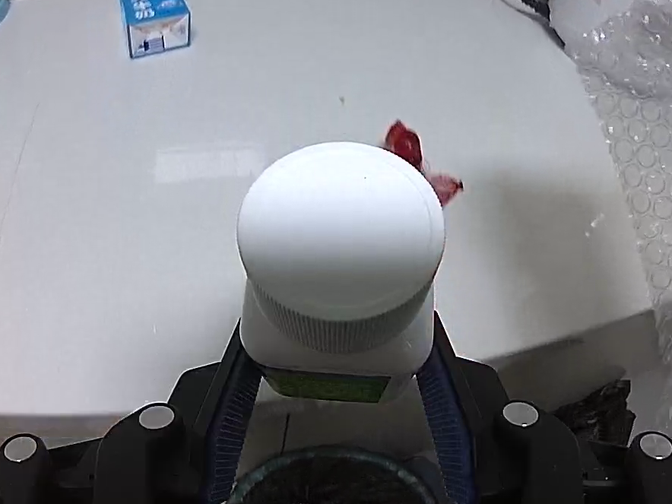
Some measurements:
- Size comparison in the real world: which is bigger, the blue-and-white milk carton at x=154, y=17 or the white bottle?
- the blue-and-white milk carton
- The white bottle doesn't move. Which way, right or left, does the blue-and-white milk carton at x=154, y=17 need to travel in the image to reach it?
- right
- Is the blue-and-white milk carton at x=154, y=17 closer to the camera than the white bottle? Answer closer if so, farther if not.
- farther
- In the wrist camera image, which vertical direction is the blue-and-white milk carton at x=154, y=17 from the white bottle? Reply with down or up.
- up
